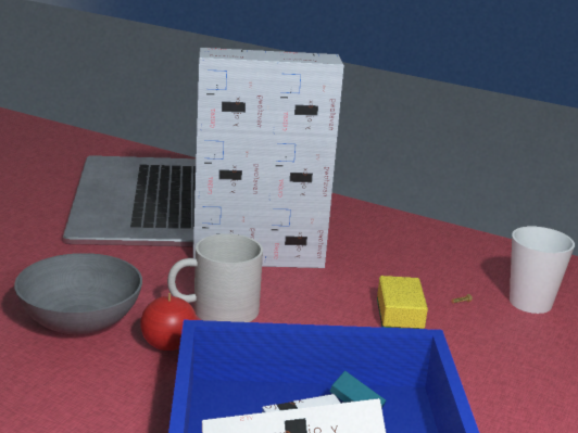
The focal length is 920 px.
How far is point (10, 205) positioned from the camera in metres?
1.485

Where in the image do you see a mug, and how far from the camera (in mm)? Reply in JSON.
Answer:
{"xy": [224, 280], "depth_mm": 1165}

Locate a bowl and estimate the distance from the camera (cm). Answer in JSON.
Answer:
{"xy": [78, 291], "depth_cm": 122.2}

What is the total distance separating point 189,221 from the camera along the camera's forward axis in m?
1.445

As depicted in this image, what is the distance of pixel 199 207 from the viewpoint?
1304mm

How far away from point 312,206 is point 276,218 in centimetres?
5.4

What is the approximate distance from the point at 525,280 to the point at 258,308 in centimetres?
36.8

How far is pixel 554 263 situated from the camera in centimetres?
123.6

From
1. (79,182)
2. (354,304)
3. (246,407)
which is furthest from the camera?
(79,182)

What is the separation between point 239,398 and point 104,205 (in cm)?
54.5

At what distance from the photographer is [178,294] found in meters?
1.196

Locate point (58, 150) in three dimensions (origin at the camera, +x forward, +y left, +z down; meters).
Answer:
(1.724, 0.430, -0.123)

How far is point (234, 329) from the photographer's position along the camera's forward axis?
3.436 ft

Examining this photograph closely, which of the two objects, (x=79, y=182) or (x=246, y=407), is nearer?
(x=246, y=407)

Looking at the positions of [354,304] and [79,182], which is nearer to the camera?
[354,304]

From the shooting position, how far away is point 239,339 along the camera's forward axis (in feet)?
3.455

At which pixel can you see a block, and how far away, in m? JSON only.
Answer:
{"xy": [353, 390], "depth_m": 1.006}

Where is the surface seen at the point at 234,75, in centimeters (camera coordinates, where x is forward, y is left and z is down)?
(122.9, 7.3, -18.8)

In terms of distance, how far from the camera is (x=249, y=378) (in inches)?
42.34

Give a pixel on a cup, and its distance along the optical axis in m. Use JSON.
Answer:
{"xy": [538, 267], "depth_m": 1.241}

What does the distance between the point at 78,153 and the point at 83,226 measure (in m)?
0.345
